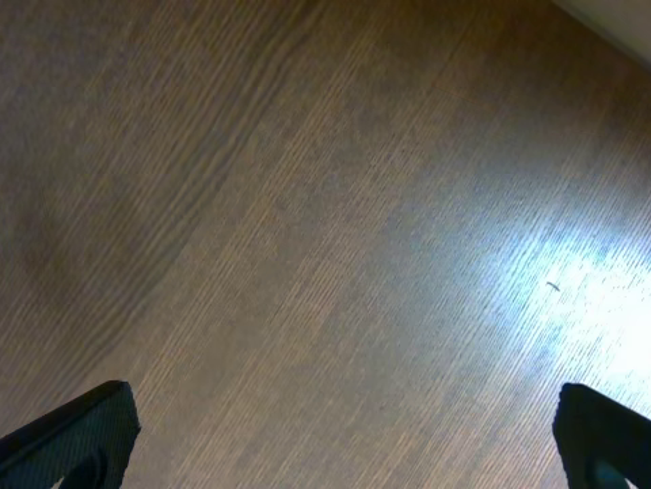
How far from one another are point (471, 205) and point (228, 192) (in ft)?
0.508

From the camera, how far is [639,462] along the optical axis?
67 millimetres

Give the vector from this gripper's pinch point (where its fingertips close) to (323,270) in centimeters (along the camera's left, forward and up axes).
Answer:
(0.4, 18.6, 1.8)

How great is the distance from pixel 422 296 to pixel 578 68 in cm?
18.1

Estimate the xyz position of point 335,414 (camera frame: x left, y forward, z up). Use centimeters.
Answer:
(-0.7, 28.6, -11.1)

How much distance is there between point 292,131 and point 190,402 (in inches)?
7.20

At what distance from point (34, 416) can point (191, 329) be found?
0.364ft

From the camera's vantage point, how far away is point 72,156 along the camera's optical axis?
27.0 cm

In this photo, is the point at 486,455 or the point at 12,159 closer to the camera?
the point at 12,159

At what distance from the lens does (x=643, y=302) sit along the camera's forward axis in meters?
0.291

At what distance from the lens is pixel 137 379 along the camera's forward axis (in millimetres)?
279

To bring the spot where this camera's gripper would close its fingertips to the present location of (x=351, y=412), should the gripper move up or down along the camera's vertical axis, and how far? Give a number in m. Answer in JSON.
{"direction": "down", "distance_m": 0.075}

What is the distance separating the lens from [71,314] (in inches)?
10.85

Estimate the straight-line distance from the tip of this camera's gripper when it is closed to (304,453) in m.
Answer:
0.217

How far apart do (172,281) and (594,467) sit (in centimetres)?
24.6

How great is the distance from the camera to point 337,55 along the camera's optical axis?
10.76 inches

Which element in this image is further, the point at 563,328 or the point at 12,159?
the point at 563,328

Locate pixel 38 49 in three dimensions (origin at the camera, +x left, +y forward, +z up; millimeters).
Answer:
(172, 267, 117)

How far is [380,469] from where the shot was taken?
0.949 feet

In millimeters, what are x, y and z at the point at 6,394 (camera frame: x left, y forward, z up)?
(197, 277, -93)

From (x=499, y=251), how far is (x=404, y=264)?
0.064 m

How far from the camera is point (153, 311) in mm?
278

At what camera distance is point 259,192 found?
0.906 ft

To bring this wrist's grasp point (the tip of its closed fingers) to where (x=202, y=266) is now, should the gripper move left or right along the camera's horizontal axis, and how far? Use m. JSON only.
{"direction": "left", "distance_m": 0.079}
